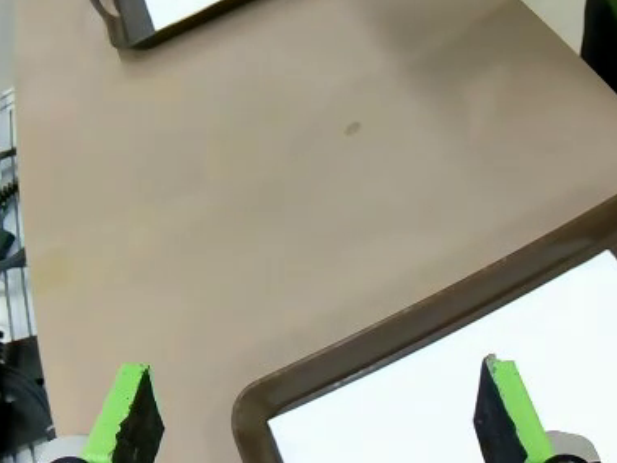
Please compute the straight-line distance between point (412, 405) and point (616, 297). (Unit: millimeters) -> roughly 176 millimeters
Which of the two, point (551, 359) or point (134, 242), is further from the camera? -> point (134, 242)
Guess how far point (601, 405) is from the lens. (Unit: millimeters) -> roughly 368 millimeters
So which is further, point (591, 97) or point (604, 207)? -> point (591, 97)
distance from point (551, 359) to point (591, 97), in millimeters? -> roughly 260 millimeters
